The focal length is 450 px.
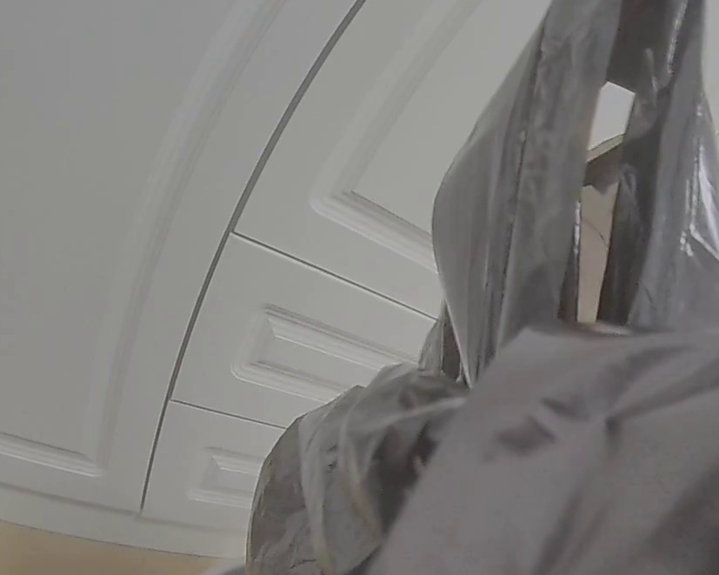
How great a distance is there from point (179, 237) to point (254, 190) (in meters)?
0.074

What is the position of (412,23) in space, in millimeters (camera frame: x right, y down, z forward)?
(30, -219, 364)

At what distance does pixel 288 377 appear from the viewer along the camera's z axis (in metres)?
0.483

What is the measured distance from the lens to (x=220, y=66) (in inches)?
14.16

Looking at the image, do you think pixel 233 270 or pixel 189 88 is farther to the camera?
pixel 233 270

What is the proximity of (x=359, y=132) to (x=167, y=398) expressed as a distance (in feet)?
1.029

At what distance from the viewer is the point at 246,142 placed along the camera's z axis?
0.387m

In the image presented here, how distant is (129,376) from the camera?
17.68 inches

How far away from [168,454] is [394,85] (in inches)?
17.04

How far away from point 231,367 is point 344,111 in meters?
0.260

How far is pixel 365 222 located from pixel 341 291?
0.071 metres

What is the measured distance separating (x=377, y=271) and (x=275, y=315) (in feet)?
0.347

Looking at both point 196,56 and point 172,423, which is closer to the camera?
point 196,56

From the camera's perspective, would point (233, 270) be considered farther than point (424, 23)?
Yes

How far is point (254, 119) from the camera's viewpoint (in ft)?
1.248

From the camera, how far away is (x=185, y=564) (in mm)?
550

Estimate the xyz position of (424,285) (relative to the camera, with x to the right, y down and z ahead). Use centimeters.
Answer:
(6.5, -0.3, 46.7)

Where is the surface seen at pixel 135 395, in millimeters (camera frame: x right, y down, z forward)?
(-232, 97, 458)

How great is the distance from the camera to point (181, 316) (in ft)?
1.431

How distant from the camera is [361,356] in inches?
19.20

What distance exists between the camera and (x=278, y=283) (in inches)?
17.31
